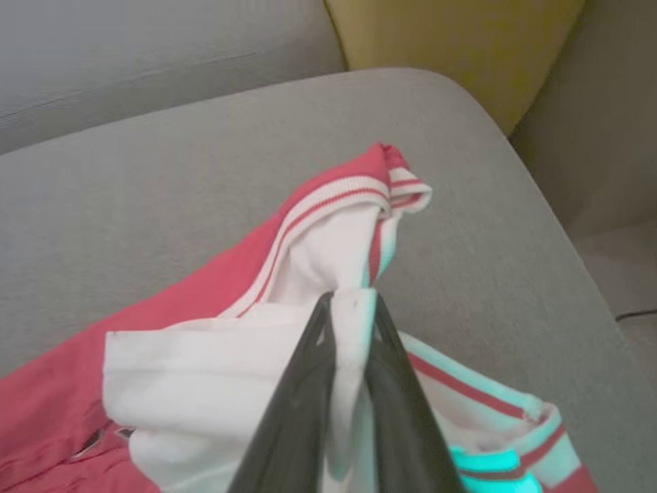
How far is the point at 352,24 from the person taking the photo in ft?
1.500

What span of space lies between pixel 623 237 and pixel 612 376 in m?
0.666

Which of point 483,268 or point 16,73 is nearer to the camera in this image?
point 483,268

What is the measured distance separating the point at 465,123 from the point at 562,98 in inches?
12.85

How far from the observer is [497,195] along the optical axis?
0.266m

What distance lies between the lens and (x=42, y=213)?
289 millimetres

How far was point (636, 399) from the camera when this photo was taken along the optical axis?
0.189 meters

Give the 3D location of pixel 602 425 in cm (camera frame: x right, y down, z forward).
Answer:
(16.5, 10.8, 18.3)

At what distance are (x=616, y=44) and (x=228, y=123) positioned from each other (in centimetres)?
48.3

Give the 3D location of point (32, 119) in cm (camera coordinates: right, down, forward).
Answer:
(-37.7, -16.2, 44.5)

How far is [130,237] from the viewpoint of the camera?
0.265 meters

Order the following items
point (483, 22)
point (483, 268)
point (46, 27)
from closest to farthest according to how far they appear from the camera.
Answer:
point (483, 268)
point (483, 22)
point (46, 27)

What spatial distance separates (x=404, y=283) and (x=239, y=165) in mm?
174

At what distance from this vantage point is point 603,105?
454 mm

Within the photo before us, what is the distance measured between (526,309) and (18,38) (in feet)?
2.312

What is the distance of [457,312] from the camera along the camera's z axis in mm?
219

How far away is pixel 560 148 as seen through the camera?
552 millimetres

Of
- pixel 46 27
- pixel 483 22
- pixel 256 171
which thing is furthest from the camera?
pixel 46 27

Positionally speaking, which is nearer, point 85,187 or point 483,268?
point 483,268

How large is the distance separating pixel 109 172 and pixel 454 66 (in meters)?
0.434

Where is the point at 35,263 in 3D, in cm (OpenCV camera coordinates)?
(-22.3, 1.3, 26.1)

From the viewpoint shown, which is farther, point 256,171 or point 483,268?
point 256,171

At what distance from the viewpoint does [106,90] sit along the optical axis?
443 millimetres
